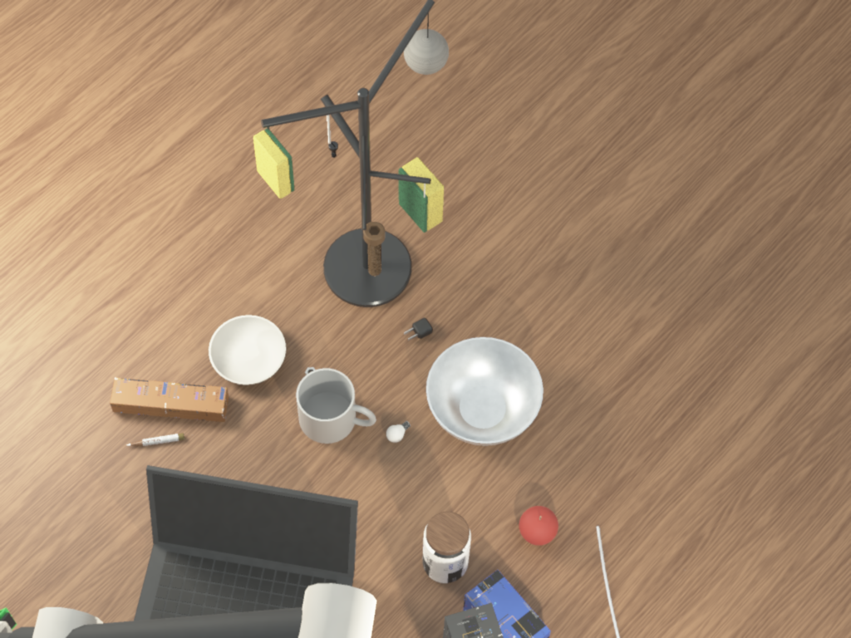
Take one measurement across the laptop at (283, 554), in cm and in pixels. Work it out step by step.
Real size ≈ 31.2 cm
Endpoints: (153, 543), (354, 560)
Size in pixels = √((354 - 153)² + (560 - 543)²) = 202 px
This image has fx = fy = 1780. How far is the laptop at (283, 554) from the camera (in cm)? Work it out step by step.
Distance = focal length · real size / size in pixels = 1780 · 31.2 / 202 = 274.9 cm
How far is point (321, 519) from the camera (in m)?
2.594
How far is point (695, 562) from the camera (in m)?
2.727
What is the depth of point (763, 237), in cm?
299.3
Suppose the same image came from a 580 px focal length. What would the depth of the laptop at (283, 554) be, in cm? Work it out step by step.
Distance = focal length · real size / size in pixels = 580 · 31.2 / 202 = 89.6 cm
